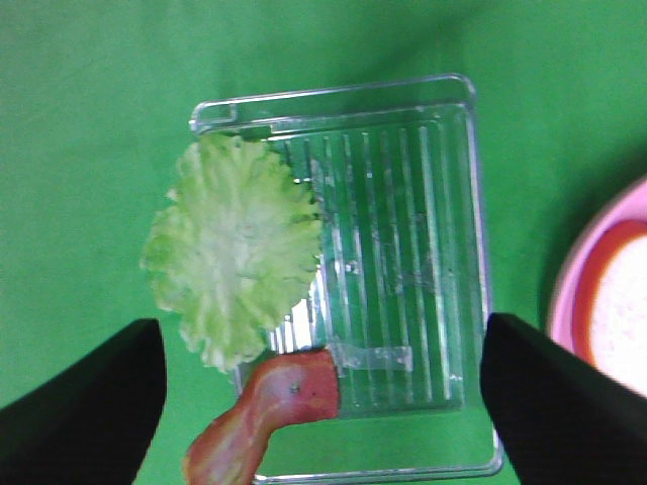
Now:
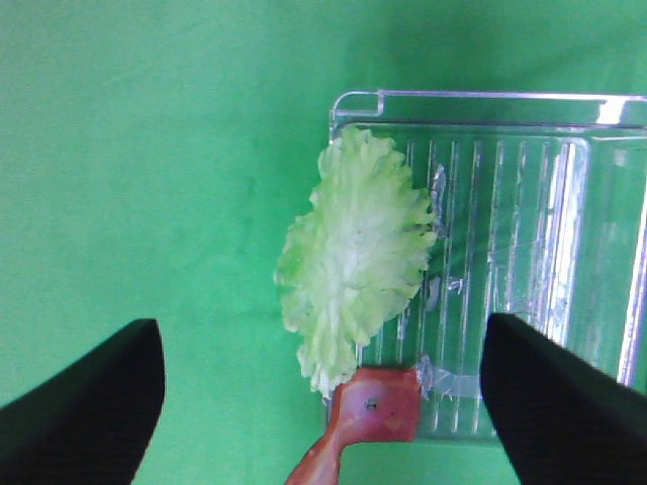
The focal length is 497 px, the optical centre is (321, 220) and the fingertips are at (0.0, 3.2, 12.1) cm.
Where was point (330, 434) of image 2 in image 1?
[239, 410]
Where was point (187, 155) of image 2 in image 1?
[95, 181]
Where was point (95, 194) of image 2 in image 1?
[21, 227]
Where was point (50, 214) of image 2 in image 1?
out of view
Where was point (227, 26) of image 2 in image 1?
[112, 65]
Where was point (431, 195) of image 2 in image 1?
[312, 188]
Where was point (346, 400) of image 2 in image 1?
[268, 385]
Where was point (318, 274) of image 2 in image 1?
[194, 261]
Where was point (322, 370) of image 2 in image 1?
[215, 348]
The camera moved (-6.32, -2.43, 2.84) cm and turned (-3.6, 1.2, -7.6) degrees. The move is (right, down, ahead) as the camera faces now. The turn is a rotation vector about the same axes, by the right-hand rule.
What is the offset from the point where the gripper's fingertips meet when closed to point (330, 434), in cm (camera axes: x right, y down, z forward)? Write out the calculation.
Match in image 1: (239, 410)
Lens distortion: small
Without the rotation = (239, 410) rotated by (3.6, -1.2, 7.6) degrees = (208, 363)
Parallax in x = 208 - 330 = -122 px
Pixels from centre = 208 - 321 = -113 px
Depth = (focal length * move right - pixels from centre * move ahead) / parallax = (497 * (-6.32) - (-113) * 2.84) / (-122) = (-3141.04 - (-320.92)) / (-122) = -2820.12 / (-122) = 23.1 cm
Right of the camera = (x - centre x) * depth / focal length = (330 - 321) * 23.1 / 497 = 0.4 cm
Down from the camera = (y - centre y) * depth / focal length = (434 - 220) * 23.1 / 497 = 9.9 cm
From the fingertips = (right, down, depth) - fingertips = (0.4, 9.9, 23.1) - (0.0, 3.2, 12.1) = (0.4, 6.7, 11.0) cm
Between the fingers? no
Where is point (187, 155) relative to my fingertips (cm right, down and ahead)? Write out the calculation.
Match in image 1: (95, 181)
Lens distortion: small
Without the rotation = (95, 181) rotated by (3.6, -1.2, 7.6) degrees = (90, 118)
Parallax in x = 90 - 187 = -97 px
Pixels from centre = 90 - 321 = -231 px
Depth = (focal length * move right - pixels from centre * move ahead) / parallax = (497 * (-6.32) - (-231) * 2.84) / (-97) = (-3141.04 - (-656.04)) / (-97) = -2485 / (-97) = 25.6 cm
Right of the camera = (x - centre x) * depth / focal length = (187 - 321) * 25.6 / 497 = -6.9 cm
Down from the camera = (y - centre y) * depth / focal length = (155 - 220) * 25.6 / 497 = -3.3 cm
From the fingertips = (right, down, depth) - fingertips = (-6.9, -3.3, 25.6) - (0.0, 3.2, 12.1) = (-6.9, -6.5, 13.5) cm
Between the fingers? no
